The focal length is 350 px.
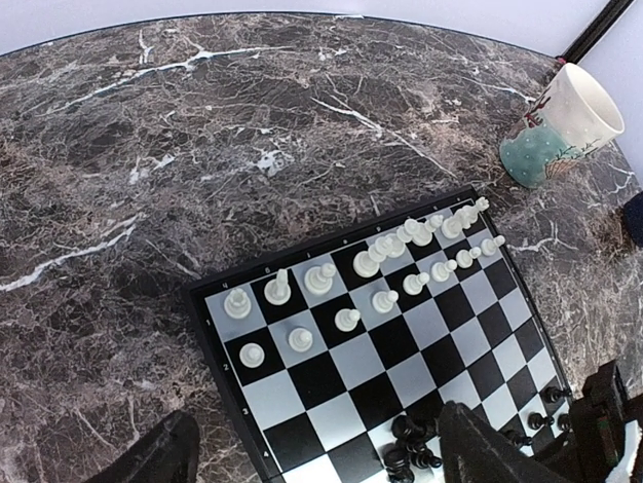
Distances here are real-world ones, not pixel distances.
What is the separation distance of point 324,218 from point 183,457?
0.754 feet

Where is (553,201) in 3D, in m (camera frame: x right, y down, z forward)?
(0.295, -0.050, 0.381)

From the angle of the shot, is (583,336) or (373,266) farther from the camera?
(583,336)

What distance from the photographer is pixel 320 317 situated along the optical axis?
24.1cm

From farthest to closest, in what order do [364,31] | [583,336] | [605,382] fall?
[364,31], [583,336], [605,382]

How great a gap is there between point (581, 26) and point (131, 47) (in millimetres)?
882

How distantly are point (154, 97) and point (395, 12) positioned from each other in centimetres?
40.2

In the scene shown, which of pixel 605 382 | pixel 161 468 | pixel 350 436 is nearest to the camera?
pixel 161 468

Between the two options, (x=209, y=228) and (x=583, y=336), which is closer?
(x=209, y=228)

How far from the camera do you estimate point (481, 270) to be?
0.952ft

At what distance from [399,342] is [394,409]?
0.161 feet

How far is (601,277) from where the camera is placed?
14.11 inches

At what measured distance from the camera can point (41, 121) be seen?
26.1 cm

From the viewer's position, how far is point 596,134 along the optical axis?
261 mm

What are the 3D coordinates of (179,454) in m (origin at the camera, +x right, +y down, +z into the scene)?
(-0.038, 0.057, 0.077)

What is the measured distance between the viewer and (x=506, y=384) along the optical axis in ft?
0.831

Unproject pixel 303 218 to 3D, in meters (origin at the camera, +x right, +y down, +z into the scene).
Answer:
(-0.015, -0.019, 0.287)

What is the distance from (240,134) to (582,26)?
811mm

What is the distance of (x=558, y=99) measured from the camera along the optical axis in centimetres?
27.6

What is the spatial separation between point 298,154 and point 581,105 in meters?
0.277

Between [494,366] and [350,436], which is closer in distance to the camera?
[350,436]

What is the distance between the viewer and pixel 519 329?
27.7 cm

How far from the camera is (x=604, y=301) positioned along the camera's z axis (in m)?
0.344
